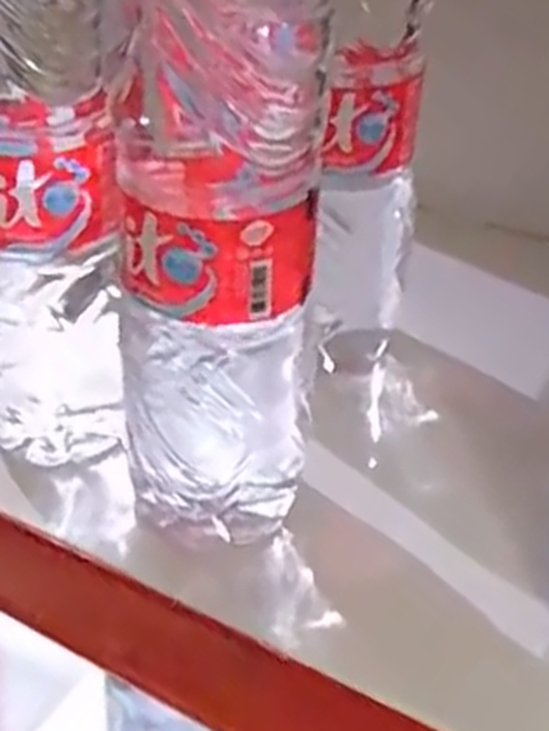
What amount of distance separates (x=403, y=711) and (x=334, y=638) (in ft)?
0.090

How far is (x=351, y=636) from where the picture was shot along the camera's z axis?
321 millimetres

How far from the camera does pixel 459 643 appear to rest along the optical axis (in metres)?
0.324

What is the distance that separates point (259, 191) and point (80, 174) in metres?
0.069

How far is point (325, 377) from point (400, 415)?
0.112 feet

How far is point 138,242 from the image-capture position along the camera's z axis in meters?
0.279

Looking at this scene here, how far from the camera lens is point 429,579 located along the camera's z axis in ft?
1.096

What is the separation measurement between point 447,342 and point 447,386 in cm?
26.7

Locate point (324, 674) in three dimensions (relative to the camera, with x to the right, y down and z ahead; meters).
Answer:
(0.014, 0.091, 0.314)

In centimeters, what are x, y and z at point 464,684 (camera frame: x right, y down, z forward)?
(5.5, 9.3, 31.7)

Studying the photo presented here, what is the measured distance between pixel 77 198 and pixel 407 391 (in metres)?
0.172

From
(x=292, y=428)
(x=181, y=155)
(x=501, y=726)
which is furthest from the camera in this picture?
(x=292, y=428)

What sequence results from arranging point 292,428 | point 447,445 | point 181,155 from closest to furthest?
point 181,155, point 292,428, point 447,445

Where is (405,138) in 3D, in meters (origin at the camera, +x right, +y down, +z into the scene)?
(0.047, -0.082, 0.364)

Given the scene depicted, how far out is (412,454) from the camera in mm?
383

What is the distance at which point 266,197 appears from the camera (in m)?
0.265

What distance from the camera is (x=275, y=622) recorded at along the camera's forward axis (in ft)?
1.048

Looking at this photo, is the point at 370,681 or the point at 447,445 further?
the point at 447,445

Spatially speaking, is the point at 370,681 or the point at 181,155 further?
the point at 370,681

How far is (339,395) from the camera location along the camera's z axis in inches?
16.40

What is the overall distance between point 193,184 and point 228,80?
28 millimetres

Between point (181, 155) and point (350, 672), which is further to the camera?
point (350, 672)

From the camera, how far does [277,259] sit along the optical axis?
279 mm
